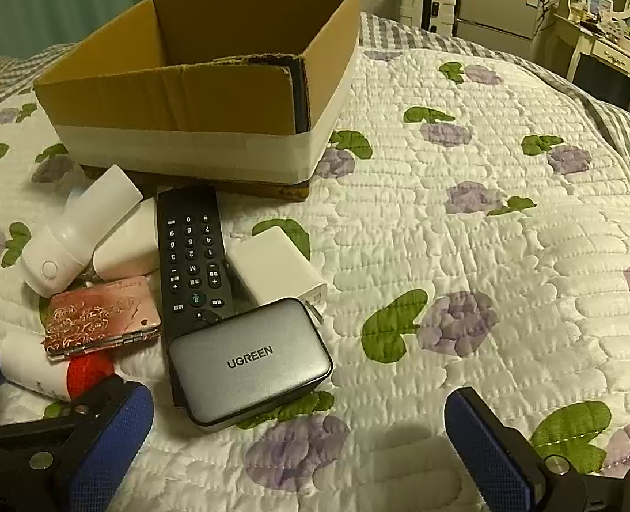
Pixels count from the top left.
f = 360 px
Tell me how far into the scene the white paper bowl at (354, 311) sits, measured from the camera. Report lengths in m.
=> I don't see the white paper bowl anywhere in the frame.
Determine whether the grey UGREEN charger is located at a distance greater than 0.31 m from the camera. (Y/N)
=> N
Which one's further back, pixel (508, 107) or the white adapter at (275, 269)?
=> Pixel (508, 107)
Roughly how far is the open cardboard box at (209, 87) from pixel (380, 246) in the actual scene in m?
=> ~0.139 m
